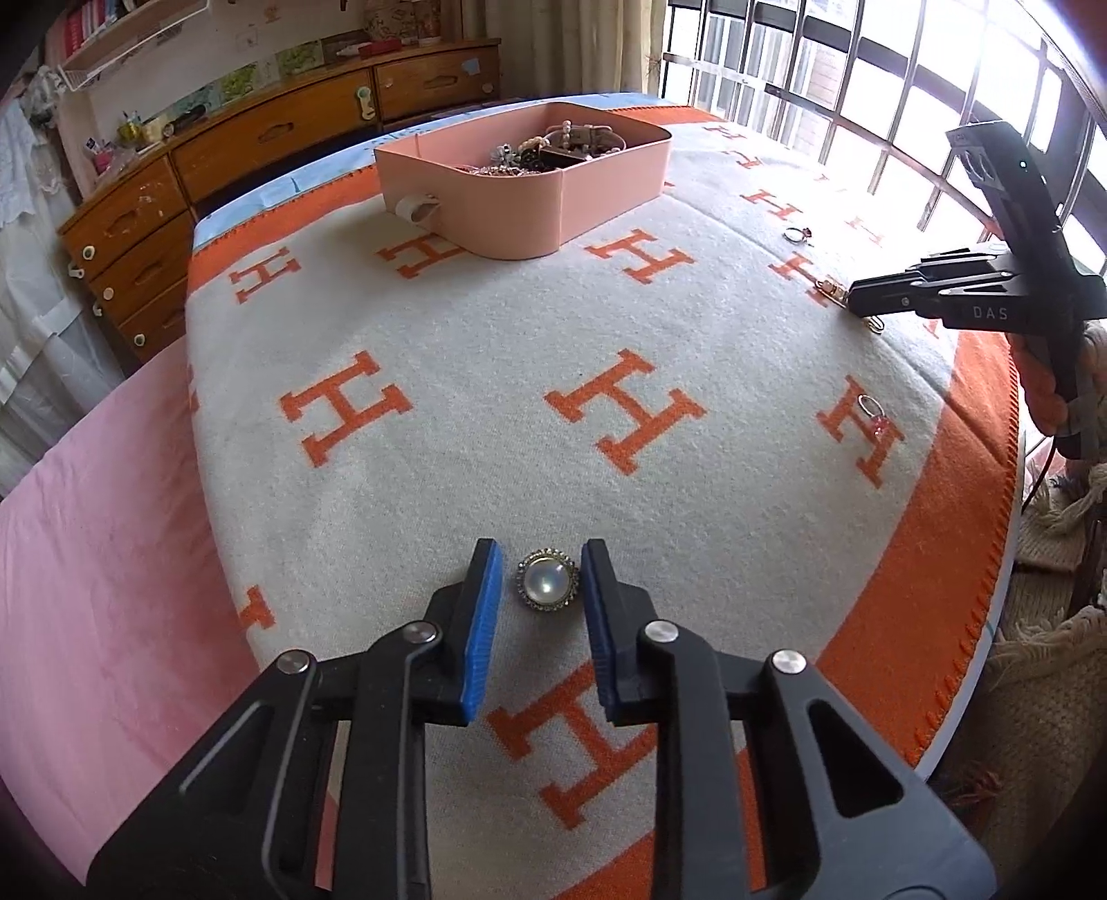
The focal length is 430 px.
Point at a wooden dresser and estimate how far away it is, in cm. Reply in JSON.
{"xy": [277, 139], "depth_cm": 63.9}
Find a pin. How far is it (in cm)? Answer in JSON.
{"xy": [831, 289], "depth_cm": 21.4}
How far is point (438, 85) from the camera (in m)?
0.761
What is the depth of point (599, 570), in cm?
10.3
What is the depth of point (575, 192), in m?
0.199
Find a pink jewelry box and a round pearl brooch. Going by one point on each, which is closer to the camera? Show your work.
Pink jewelry box: at (526, 181), depth ≈ 17.4 cm
Round pearl brooch: at (547, 589), depth ≈ 12.1 cm
Comparison: 12.1 < 17.4
Answer: round pearl brooch
